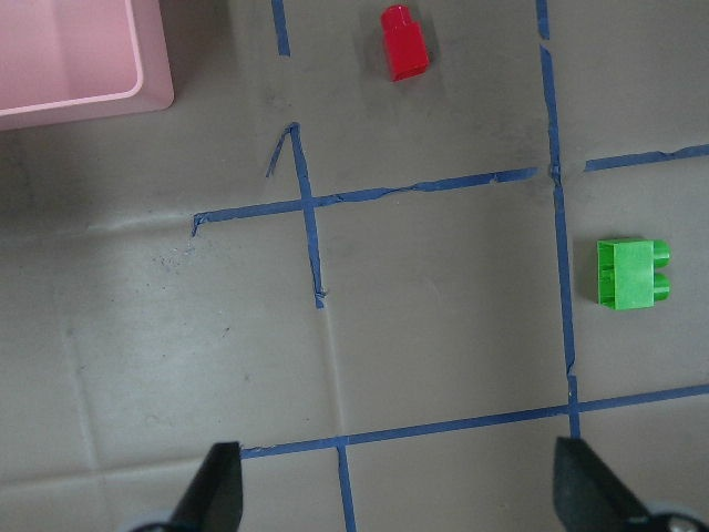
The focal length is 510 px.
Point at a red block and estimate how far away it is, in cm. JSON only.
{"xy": [404, 47], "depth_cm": 44.1}
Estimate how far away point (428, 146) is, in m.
0.482
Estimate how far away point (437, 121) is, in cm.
47.9
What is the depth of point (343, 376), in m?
0.510
